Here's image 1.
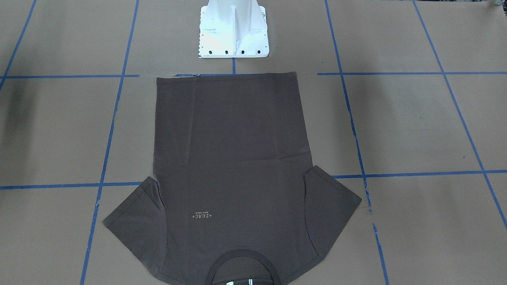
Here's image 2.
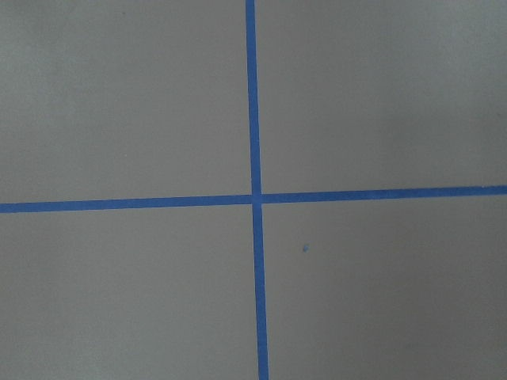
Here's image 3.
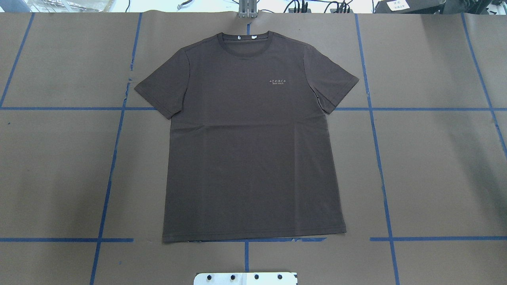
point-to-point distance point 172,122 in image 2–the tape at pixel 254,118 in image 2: 86 millimetres
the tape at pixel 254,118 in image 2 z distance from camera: 385 millimetres
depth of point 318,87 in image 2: 386 millimetres
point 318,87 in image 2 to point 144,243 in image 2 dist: 243 millimetres
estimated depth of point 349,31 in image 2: 389 millimetres
